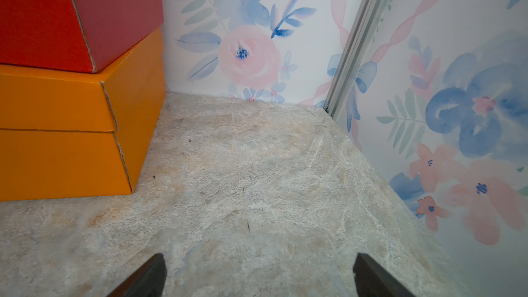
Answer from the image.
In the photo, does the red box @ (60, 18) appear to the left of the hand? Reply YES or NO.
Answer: YES
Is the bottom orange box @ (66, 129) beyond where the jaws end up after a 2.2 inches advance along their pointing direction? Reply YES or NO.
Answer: YES
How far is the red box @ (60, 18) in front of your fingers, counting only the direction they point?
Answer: 0.083 metres
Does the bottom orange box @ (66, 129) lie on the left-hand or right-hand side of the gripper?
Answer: Left
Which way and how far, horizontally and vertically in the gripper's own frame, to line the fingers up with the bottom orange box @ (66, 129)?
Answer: 0.160 metres left and 0.034 metres up
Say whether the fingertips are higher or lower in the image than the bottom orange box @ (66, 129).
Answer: Lower
